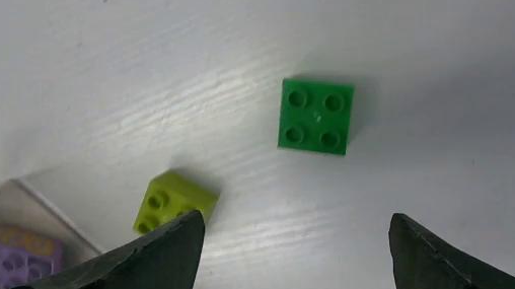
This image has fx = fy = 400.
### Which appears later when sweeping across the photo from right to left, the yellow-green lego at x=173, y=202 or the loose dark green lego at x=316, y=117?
the yellow-green lego

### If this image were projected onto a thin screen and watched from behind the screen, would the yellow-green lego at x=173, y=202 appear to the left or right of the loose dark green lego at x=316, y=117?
right

